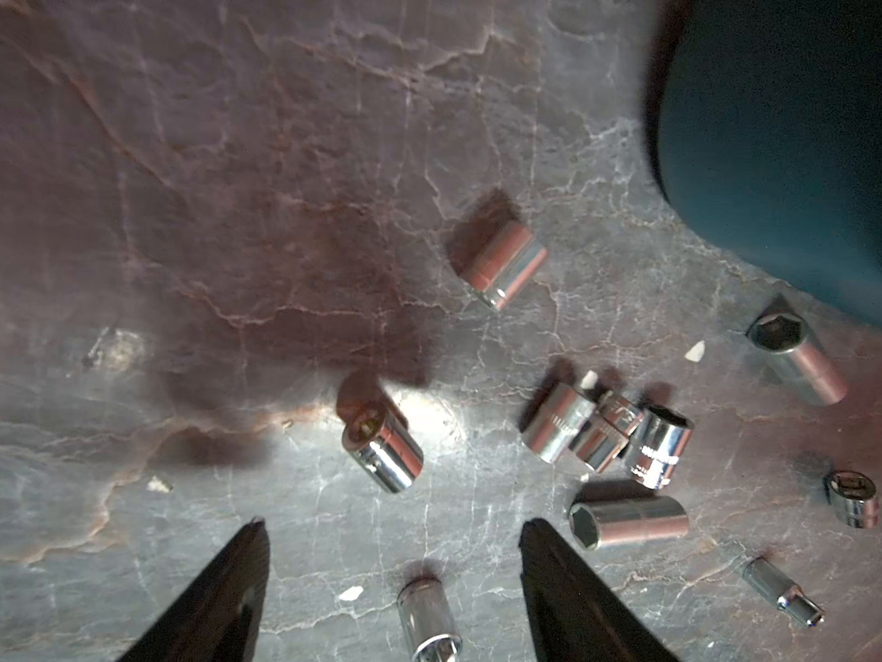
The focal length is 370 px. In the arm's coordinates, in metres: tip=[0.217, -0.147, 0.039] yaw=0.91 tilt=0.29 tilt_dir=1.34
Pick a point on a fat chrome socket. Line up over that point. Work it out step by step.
Fat chrome socket: pixel (382, 447)
Where the gripper would land: (380, 494)
Gap right in the image ~ 0.001 m
Gap up in the image ~ 0.017 m
Image right, in the arm's axes = (cos(yaw), sin(yaw)) = (cos(0.91), sin(0.91)) = (0.614, 0.790)
Image up, in the arm's axes = (-sin(yaw), cos(yaw)) = (-0.790, 0.614)
Move = gap right * image right + gap up * image up = 0.001 * (0.614, 0.790) + 0.017 * (-0.790, 0.614) = (-0.013, 0.011) m
Target = tip + move = (0.217, -0.147) + (-0.013, 0.011) = (0.204, -0.136) m
Distance to move = sqrt((-0.013)**2 + 0.011**2) = 0.017 m
Lined up to begin with (within 0.02 m)? 0.017 < 0.02, so yes
